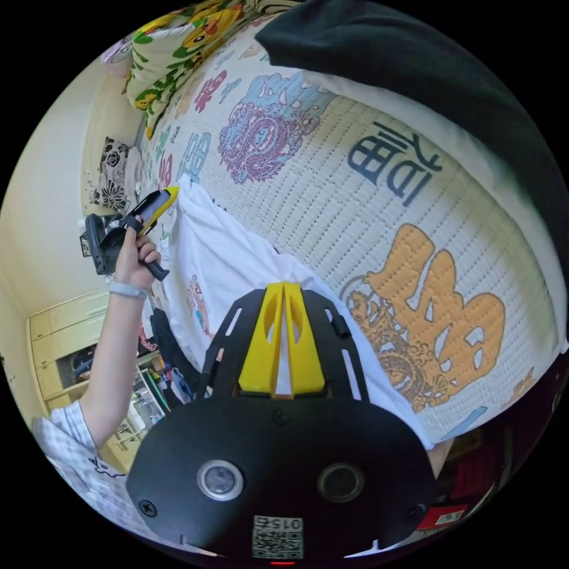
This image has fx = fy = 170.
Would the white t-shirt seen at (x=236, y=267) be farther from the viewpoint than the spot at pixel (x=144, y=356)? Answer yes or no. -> no
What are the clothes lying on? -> They are lying on a bed with a quilted, patterned cover.
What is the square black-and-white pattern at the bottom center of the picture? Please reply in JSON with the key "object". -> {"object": "QR code"}
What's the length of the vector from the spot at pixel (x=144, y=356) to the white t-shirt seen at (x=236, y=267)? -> Close to 2296 millimeters.
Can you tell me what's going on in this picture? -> A fisheye view from a gripper with yellow fingertips shows clothing laid out on a patterned bed, while a person's arm on the left holds a second, similar gripper.
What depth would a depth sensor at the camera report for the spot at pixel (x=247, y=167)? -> Depth: 151 millimeters.
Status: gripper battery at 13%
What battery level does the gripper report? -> The gripper reports a battery level of 13%.
